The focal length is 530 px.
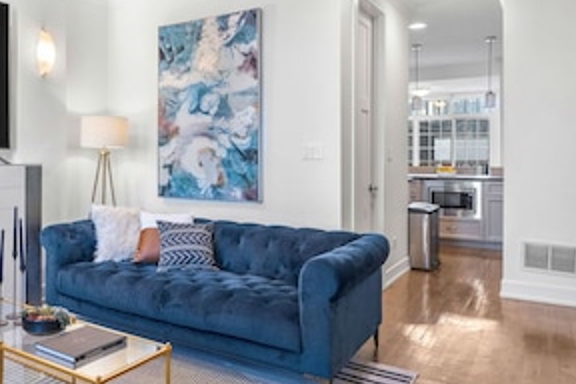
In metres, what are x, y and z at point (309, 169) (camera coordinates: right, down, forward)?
(0.12, -0.18, 3.92)

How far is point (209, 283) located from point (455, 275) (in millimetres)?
3296

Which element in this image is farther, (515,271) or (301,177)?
(515,271)

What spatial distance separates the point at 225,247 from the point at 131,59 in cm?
202

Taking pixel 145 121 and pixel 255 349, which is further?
pixel 145 121

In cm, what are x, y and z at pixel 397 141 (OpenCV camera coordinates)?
(99, -51, 529)

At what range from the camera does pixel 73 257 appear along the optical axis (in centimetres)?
346

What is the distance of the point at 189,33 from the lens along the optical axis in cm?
416

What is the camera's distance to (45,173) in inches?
154

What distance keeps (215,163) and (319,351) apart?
1.97 meters

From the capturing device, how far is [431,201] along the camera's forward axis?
7.34m

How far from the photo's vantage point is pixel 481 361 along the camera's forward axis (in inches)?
132

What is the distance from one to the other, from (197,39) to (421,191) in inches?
170

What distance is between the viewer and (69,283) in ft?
10.8

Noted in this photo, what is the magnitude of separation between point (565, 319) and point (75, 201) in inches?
151

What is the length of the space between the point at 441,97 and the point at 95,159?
7081 millimetres

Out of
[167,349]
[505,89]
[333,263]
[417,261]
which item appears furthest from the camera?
[417,261]

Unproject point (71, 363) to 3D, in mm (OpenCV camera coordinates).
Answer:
(-851, 661, 1991)

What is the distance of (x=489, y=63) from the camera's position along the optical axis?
8694mm

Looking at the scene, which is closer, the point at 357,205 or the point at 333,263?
the point at 333,263

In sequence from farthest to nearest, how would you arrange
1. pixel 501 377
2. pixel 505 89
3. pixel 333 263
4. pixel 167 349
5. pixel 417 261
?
pixel 417 261 → pixel 505 89 → pixel 501 377 → pixel 333 263 → pixel 167 349

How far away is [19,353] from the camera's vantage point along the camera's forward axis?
2056 millimetres

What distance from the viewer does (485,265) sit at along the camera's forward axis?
20.2 ft
